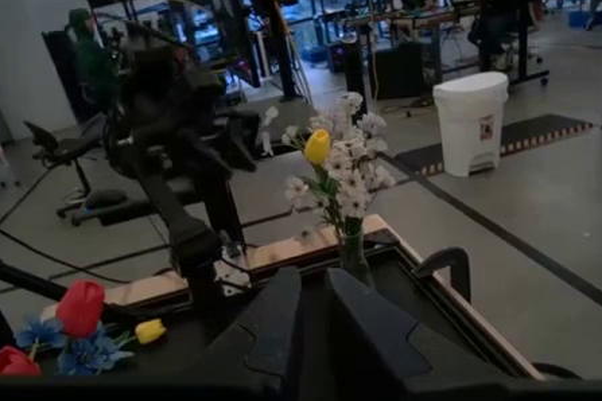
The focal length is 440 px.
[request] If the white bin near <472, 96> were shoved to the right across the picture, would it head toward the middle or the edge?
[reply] the edge
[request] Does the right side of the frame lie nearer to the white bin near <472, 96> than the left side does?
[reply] yes
